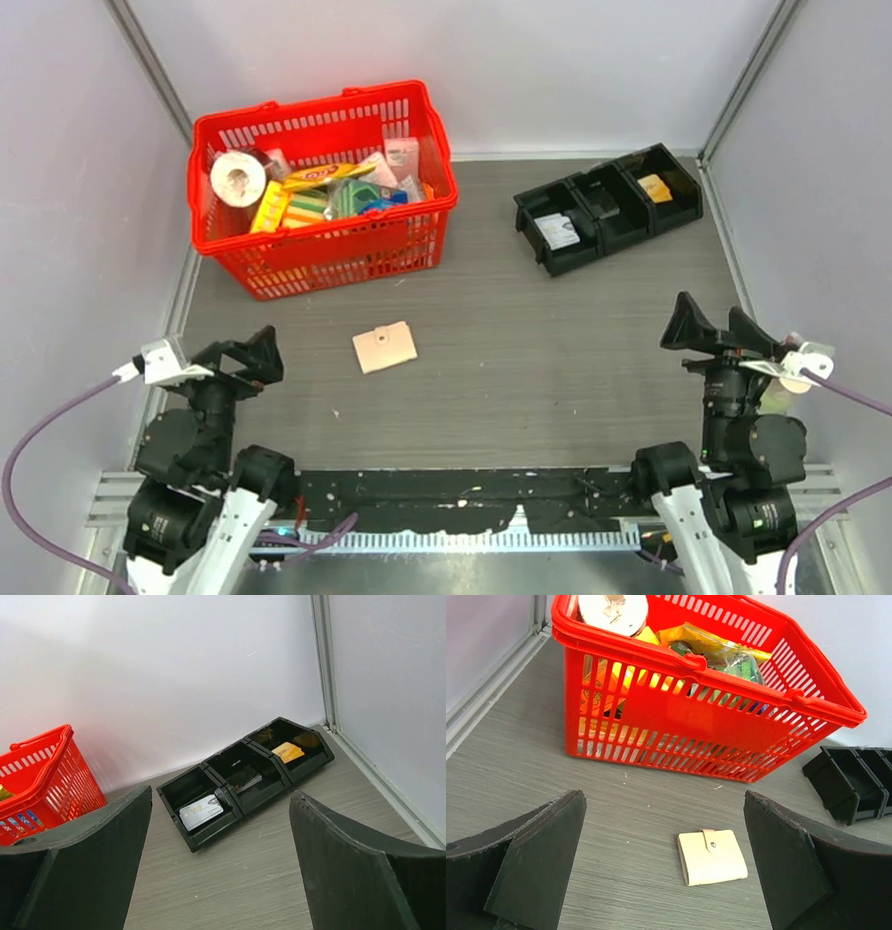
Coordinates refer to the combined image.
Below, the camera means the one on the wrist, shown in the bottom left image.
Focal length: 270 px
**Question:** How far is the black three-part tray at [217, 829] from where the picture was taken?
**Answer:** 52.1 cm

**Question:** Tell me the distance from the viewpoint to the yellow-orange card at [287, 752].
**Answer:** 66.0 cm

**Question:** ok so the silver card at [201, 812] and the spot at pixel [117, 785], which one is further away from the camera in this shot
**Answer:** The spot at pixel [117, 785]

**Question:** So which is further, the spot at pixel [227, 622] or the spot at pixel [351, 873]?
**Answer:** The spot at pixel [227, 622]

